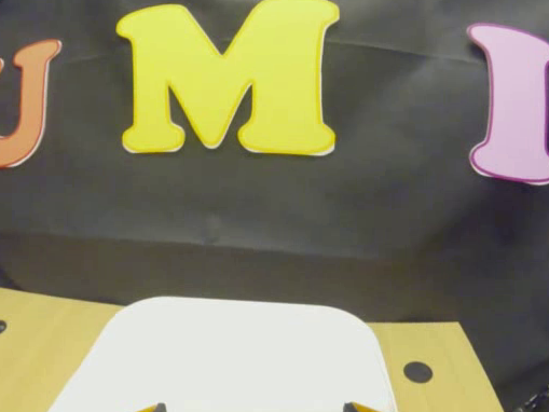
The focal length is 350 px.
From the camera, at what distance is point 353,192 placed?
0.55m

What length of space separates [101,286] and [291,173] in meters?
0.48

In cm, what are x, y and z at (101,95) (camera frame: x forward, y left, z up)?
(52.6, 29.4, 23.5)

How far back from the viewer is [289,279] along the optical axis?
61.7 centimetres

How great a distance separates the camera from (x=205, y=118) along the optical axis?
53.0 centimetres

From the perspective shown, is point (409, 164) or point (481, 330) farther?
point (481, 330)

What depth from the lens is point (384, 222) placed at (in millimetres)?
554

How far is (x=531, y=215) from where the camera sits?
0.50 meters

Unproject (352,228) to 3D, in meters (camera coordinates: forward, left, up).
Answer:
(0.567, -0.130, -0.039)

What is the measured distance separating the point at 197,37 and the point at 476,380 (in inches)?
32.53

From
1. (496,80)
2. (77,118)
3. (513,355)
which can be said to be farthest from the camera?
(513,355)

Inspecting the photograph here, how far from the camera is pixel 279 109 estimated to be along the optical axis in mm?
516

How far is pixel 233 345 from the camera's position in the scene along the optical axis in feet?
0.72

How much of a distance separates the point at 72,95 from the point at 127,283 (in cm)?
44.2

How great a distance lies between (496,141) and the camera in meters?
0.46

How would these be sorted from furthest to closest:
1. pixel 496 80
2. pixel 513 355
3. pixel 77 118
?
pixel 513 355, pixel 77 118, pixel 496 80

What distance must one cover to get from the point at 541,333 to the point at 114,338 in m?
0.86

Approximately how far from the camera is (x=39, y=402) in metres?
0.38

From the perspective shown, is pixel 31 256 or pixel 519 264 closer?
pixel 519 264

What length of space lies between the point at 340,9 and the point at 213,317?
522mm

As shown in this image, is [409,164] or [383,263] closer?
[409,164]

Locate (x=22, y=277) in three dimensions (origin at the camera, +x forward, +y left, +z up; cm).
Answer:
(67.0, 62.7, -17.2)

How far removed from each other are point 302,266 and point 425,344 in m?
0.31
